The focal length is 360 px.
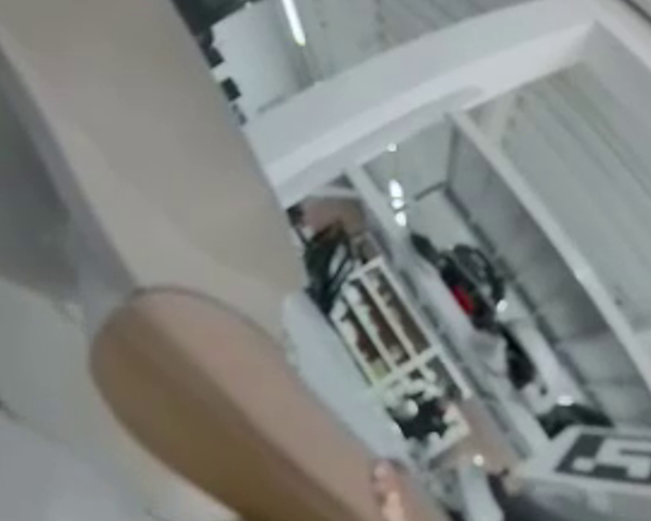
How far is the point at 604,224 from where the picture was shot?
6.490 feet

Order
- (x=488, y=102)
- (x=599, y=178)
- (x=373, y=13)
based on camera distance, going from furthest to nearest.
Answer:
(x=373, y=13), (x=488, y=102), (x=599, y=178)

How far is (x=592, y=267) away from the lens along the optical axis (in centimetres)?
229.0

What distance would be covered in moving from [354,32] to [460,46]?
3.540 metres

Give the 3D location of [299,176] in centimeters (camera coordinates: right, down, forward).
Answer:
(-9.2, -28.2, 125.1)

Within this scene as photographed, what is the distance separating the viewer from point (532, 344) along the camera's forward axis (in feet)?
3.057

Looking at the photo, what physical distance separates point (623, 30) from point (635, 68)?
0.613 feet

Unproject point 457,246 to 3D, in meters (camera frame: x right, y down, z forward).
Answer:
(0.436, -0.057, 1.160)

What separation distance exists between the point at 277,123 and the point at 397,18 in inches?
108.46

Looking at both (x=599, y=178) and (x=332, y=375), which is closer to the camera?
(x=332, y=375)

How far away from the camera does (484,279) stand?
1.068 metres

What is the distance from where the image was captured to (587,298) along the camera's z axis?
0.927 m

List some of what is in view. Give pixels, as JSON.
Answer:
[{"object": "pan", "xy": [13, 70]}, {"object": "handle", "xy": [289, 454]}]

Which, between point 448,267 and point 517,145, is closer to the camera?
point 448,267

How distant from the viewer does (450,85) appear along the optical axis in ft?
3.910

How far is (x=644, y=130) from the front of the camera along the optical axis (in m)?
1.374

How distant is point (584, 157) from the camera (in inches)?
74.58

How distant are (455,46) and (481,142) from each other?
0.381 metres
